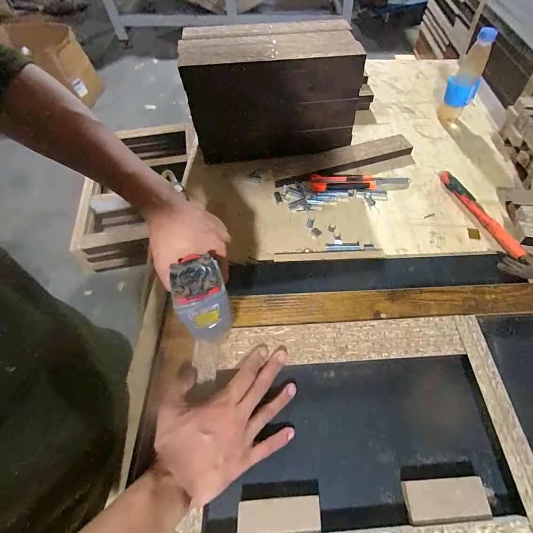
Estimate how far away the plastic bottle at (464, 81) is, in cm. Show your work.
Edges: (485, 26), (448, 124)
True size ~ 23.3 cm
Size in pixels = sqrt((485 - 448)**2 + (124 - 26)**2) = 105 px
Focal length ~ 310 px
Depth = focal length * true size / size in pixels = 310 * 23.3 / 105 = 68.8 cm
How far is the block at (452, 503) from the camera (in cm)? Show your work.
Edges: (405, 503), (488, 497)
True size ~ 8.5 cm
Size in pixels = sqrt((488 - 405)**2 + (503 - 497)**2) = 83 px
Depth = focal length * true size / size in pixels = 310 * 8.5 / 83 = 31.7 cm
